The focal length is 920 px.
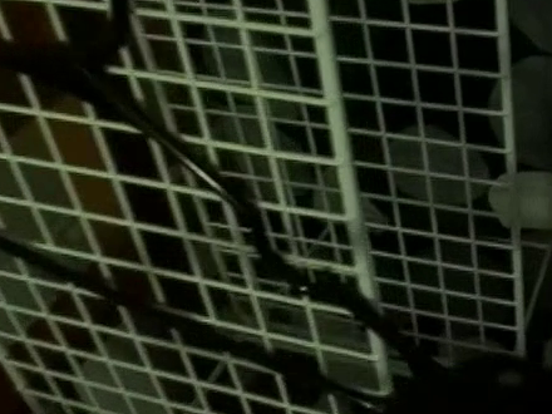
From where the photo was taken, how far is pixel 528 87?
2.263ft

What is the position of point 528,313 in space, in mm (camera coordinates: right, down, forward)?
(238, 101, 848)

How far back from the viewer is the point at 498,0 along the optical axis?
1.614 ft

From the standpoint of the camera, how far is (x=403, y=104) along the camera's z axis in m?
0.722

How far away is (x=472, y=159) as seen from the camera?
763 mm

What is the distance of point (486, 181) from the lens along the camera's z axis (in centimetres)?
75.3

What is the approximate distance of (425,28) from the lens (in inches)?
26.01

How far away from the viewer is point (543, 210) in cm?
76.1

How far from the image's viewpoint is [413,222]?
83.8 centimetres

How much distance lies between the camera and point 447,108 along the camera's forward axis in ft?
2.328
